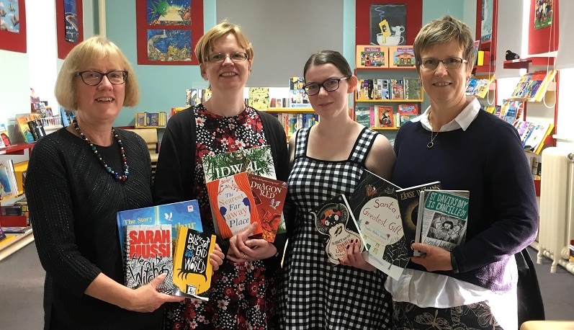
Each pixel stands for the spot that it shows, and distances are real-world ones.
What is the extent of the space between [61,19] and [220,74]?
6.89 metres

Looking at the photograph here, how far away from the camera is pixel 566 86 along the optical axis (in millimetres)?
5254

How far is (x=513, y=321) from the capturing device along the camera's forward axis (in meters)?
1.77

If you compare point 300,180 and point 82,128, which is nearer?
point 82,128

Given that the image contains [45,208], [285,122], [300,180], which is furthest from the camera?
[285,122]

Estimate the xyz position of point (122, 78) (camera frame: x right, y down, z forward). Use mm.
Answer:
(-551, -288, 1730)

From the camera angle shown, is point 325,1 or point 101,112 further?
point 325,1

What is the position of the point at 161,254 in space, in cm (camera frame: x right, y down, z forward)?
(-40, 28, 164)

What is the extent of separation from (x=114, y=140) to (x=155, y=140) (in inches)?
290

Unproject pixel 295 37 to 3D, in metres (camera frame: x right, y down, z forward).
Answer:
(0.15, -2.20, 8.98)

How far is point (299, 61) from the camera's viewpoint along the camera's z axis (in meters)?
9.04

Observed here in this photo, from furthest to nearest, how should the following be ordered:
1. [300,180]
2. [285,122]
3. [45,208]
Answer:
[285,122], [300,180], [45,208]

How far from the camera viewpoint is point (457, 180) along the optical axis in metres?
1.69

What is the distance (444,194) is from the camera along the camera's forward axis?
165 cm

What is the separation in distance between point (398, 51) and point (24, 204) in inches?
236

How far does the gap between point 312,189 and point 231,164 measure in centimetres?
33

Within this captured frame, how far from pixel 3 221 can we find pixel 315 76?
562cm

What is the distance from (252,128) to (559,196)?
12.9ft

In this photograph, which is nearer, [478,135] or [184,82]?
[478,135]

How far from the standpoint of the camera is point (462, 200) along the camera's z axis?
5.40 ft

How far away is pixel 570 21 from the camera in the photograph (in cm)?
495

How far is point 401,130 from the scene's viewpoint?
2025mm

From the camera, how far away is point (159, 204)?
6.05 feet
